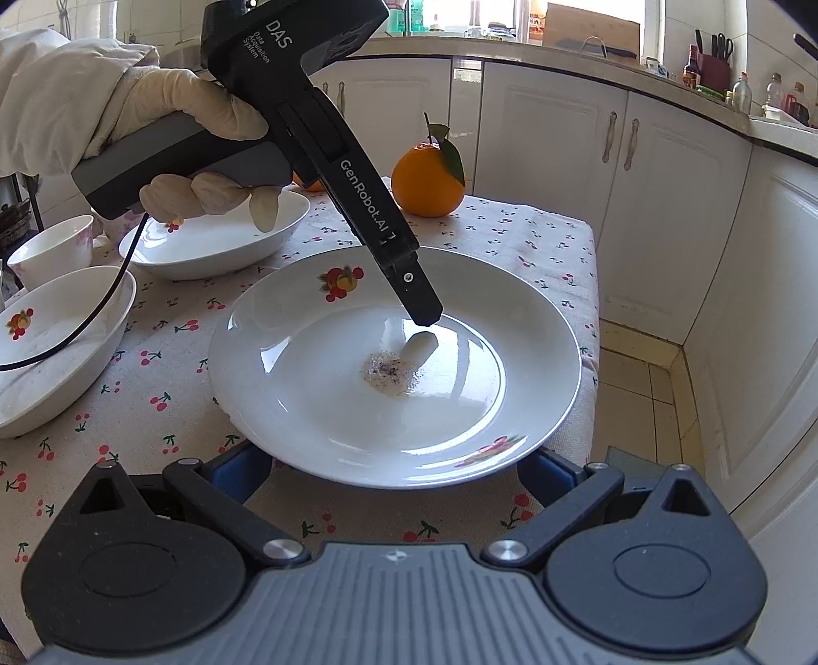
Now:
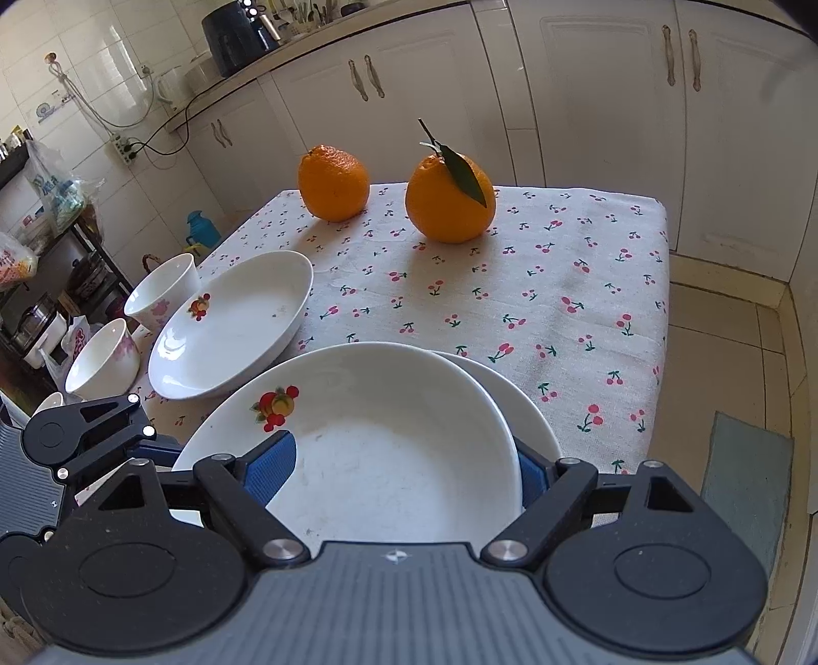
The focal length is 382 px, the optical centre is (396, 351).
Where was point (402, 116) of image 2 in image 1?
hidden
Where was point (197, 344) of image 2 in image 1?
[165, 250]
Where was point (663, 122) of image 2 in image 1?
[590, 191]
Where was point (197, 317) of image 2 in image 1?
[170, 229]
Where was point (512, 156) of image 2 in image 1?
hidden
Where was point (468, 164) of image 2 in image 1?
[457, 151]
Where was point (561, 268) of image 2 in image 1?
[515, 242]
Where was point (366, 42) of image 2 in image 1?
[350, 69]
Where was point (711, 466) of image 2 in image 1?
hidden
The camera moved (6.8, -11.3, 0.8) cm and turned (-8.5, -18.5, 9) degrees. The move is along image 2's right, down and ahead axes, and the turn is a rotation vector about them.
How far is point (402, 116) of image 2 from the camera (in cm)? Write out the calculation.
Same point in image 1: hidden, so can't triangulate
Depth: about 94.6 cm
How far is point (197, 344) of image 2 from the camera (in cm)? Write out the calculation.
Same point in image 1: (165, 250)
Lens distortion: too large to triangulate
Depth: about 34.9 cm
